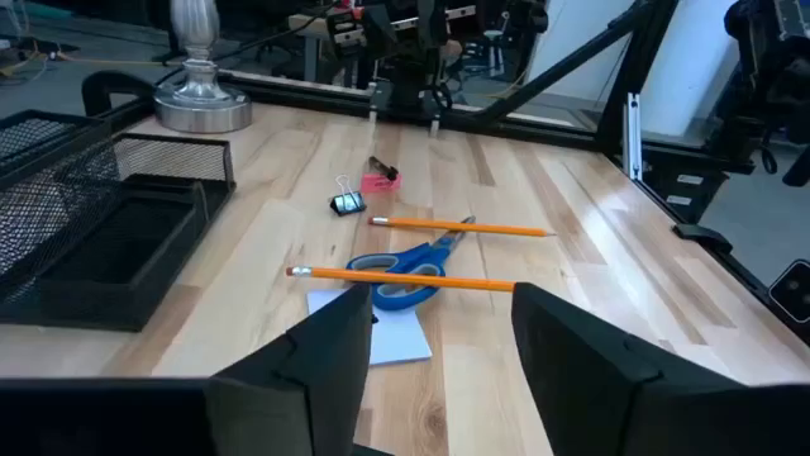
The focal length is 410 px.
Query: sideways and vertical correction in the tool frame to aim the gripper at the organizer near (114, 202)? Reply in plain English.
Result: Shift 23 cm left and 3 cm down.
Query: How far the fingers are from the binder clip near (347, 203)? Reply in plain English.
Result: I'd put it at 33 cm.
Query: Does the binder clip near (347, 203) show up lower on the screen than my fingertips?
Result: No.
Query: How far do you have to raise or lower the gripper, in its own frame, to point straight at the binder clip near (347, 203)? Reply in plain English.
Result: It's 6 cm down.
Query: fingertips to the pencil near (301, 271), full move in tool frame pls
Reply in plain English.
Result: The gripper should go 9 cm left, 8 cm down and 19 cm forward.
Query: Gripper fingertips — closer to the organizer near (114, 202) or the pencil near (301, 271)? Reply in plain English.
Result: That would be the pencil.
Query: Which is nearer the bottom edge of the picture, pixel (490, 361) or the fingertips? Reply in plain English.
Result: Pixel (490, 361) is closer to the bottom edge than the fingertips.
